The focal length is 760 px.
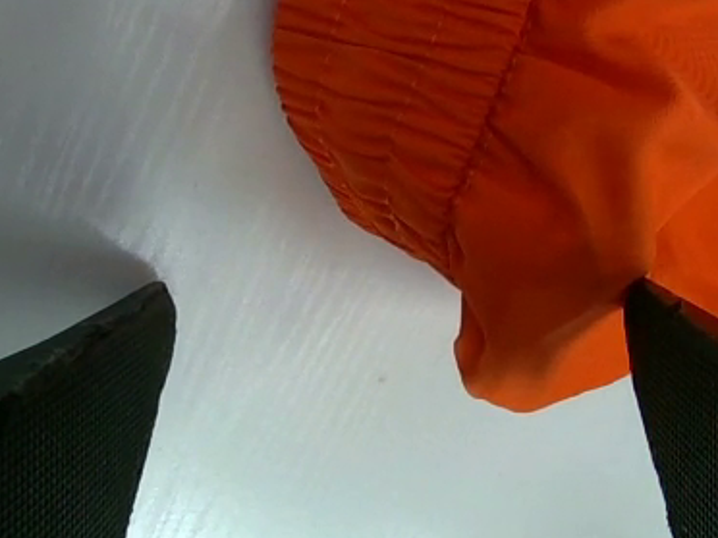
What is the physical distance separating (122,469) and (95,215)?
0.046 m

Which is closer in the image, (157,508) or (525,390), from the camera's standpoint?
(525,390)

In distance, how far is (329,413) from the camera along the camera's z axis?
20.4cm

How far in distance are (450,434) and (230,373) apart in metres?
0.092

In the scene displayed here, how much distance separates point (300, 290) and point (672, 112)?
9.2cm

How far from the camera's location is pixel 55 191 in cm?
13.7

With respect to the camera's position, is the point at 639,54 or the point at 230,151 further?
the point at 230,151

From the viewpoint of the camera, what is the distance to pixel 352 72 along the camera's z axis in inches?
5.46

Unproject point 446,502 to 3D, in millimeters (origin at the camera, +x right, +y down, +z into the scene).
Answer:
(29, 78, 259)

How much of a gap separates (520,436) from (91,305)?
0.555 feet

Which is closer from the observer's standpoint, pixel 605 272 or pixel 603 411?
pixel 605 272

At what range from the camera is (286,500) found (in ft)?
0.689

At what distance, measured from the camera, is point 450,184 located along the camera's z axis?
0.456ft

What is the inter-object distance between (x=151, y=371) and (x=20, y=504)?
0.047 m

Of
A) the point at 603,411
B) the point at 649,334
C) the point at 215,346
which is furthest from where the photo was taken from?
the point at 603,411

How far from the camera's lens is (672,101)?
0.127 meters

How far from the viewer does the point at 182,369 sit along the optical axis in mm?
170

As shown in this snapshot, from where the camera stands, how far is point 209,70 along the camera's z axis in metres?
0.143

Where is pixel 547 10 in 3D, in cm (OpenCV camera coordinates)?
(3.3, -4.5, 12.6)

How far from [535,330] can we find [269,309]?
64mm

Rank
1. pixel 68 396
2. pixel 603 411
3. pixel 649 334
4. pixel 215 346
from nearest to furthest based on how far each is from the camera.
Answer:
pixel 68 396, pixel 649 334, pixel 215 346, pixel 603 411

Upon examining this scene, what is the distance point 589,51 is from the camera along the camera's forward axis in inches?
4.97

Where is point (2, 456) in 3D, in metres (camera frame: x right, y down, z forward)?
(-0.042, 0.022, 0.092)
